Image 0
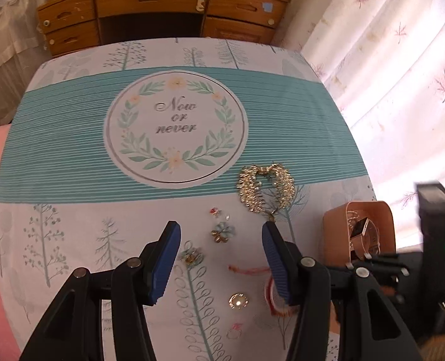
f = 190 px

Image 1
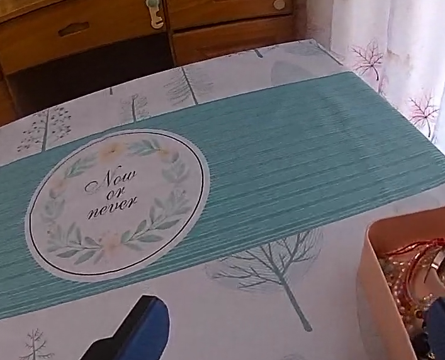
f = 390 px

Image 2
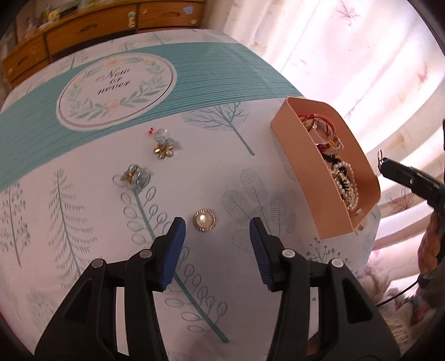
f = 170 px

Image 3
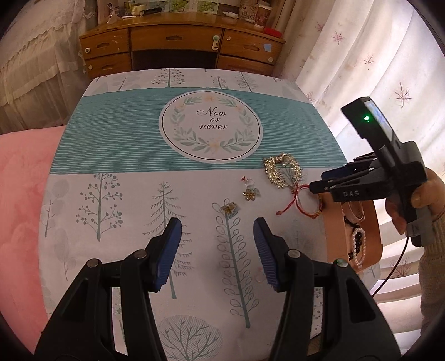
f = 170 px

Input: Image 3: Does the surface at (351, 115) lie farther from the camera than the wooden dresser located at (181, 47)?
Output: no
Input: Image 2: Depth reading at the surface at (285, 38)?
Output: 38.8 centimetres
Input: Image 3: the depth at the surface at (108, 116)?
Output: 29.2 centimetres
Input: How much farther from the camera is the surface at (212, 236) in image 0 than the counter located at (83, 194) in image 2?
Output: 8.1 centimetres
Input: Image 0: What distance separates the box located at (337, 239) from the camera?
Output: 21.0 centimetres
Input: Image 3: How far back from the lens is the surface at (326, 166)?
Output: 32.8 centimetres
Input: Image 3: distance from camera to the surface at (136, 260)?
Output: 7.1 centimetres
